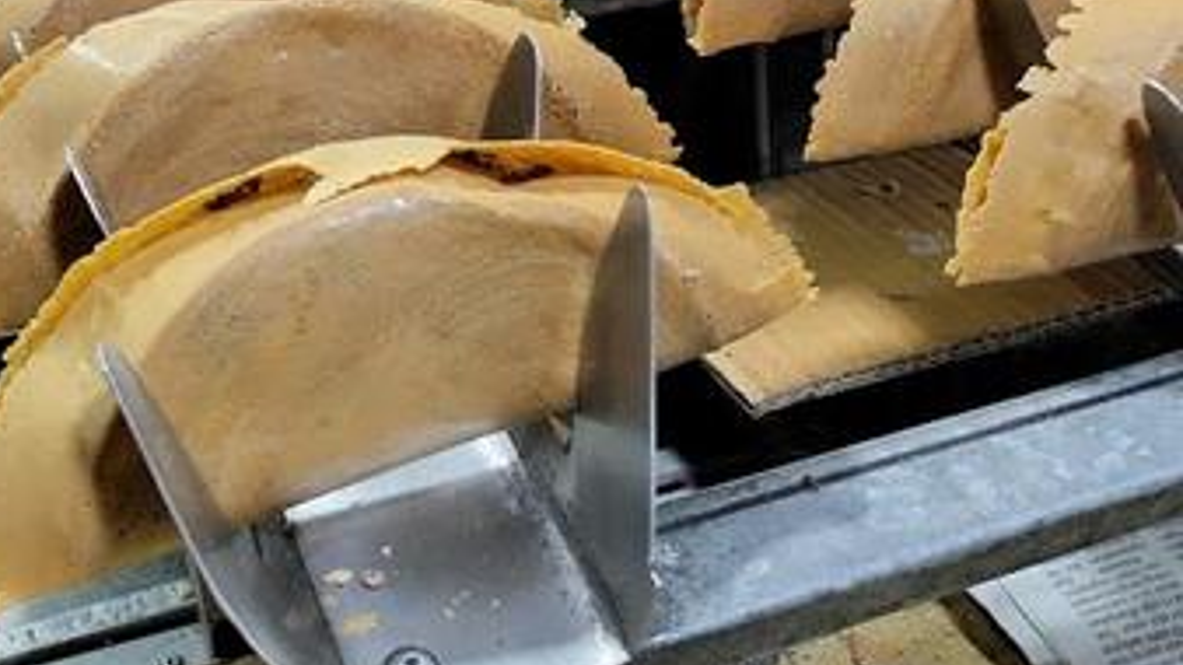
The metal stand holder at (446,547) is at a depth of 51.2 cm.
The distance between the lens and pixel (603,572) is 50.4 cm.
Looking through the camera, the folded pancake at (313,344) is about 51.7 cm away.
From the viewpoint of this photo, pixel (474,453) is 52.7 cm away.
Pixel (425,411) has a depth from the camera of 52.0 cm.
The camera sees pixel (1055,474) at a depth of 52.6 cm.
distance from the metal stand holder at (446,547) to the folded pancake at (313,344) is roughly 4.9 cm
